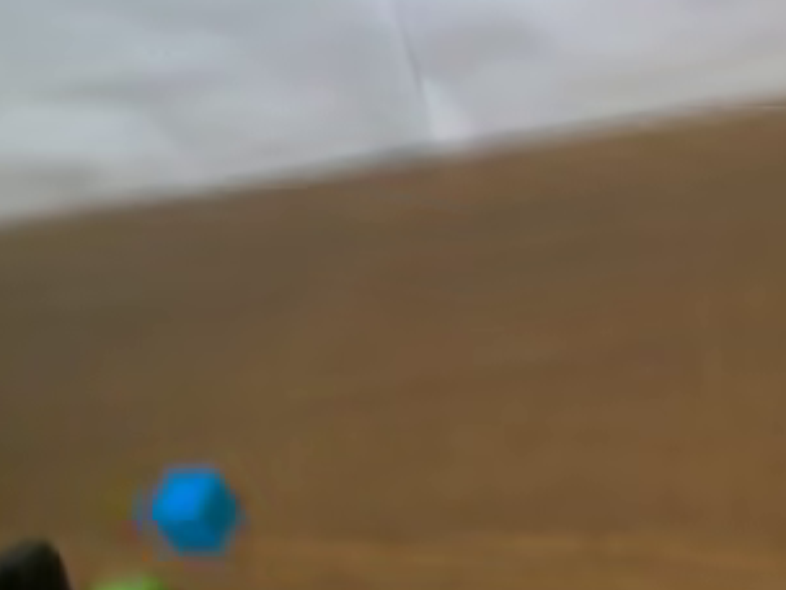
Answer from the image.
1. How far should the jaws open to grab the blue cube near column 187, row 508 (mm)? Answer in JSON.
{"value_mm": 39}
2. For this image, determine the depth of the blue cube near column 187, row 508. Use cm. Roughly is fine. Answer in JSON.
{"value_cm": 37}
